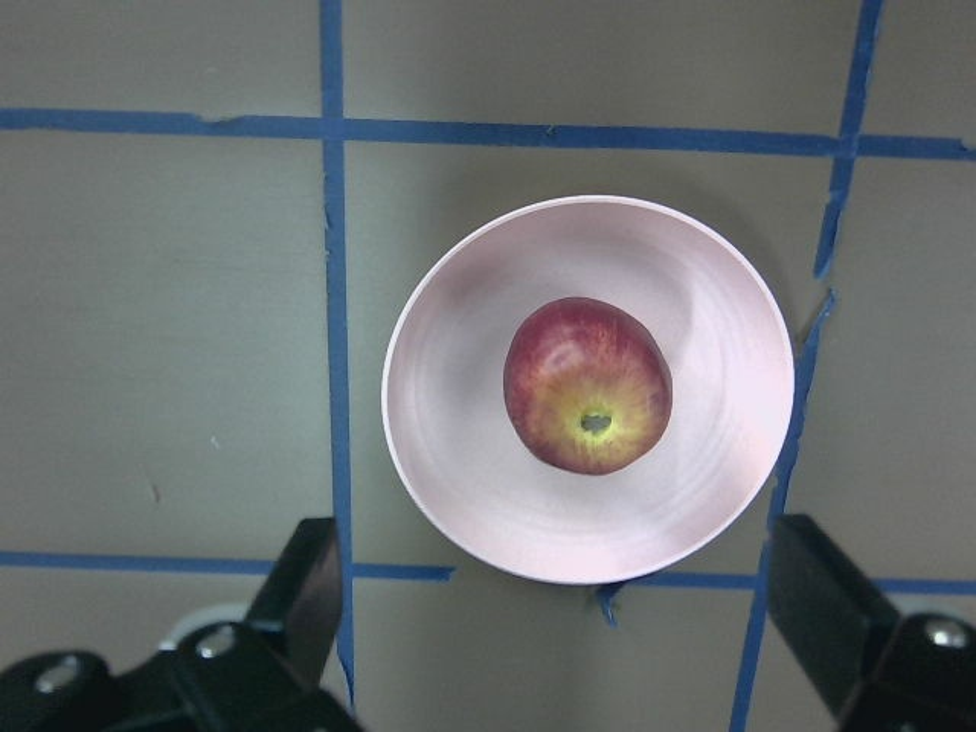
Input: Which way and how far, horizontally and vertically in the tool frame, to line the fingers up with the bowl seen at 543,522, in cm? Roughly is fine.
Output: Right by 1 centimeter; down by 9 centimeters.
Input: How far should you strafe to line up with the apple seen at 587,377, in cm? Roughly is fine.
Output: Right by 2 centimeters.
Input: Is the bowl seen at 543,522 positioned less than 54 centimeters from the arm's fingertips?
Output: Yes.
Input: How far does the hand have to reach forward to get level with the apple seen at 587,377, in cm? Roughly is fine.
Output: About 13 centimeters.
